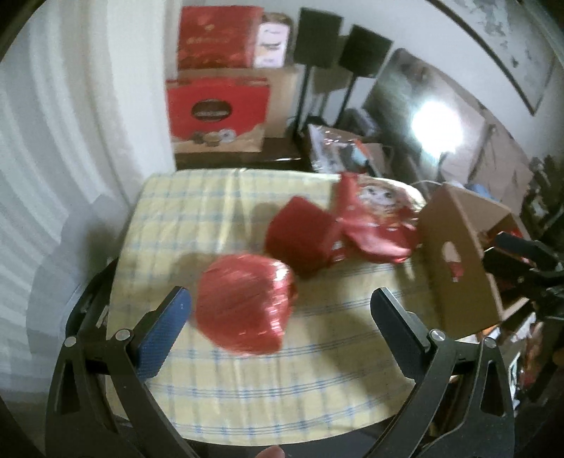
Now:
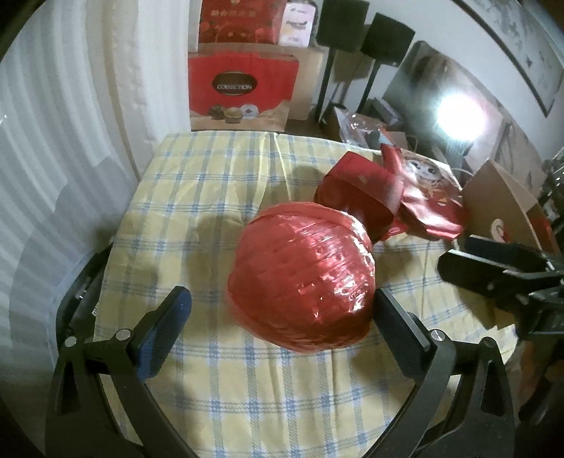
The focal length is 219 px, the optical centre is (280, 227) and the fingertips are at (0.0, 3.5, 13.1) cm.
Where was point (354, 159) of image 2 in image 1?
[297, 204]
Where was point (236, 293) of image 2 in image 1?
[198, 320]
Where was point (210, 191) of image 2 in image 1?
[186, 231]
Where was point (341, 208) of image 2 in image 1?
[280, 250]
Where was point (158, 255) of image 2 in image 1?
[150, 284]
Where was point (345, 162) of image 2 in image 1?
[289, 208]
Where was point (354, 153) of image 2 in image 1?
[299, 196]
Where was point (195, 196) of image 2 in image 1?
[175, 235]
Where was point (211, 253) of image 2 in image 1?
[187, 283]
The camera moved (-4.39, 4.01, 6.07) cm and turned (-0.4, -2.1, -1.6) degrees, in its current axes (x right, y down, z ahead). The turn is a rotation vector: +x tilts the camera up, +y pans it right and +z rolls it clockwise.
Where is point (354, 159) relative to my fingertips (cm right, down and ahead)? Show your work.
Same point in image 1: (297, 204)
Lens distortion: too large to triangulate
Depth ≈ 21.1 cm
Right of the camera ≈ 7.8 cm
Down from the camera ≈ -7.1 cm
Offset = (right, down, depth) - fingertips = (7.8, -7.1, 21.1) - (0.0, 3.5, 13.1) = (7.8, -10.6, 8.0) cm
Between the fingers? no
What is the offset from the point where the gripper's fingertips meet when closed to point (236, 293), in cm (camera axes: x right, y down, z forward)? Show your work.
Same point in image 1: (198, 320)
Lens distortion: too large to triangulate
Depth ≈ 11.4 cm
Right of the camera ≈ -2.4 cm
Down from the camera ≈ 3.6 cm
Offset = (right, down, depth) - fingertips = (-2.4, 3.6, 11.4) - (0.0, 3.5, 13.1) = (-2.4, 0.1, -1.7) cm
Between the fingers? maybe
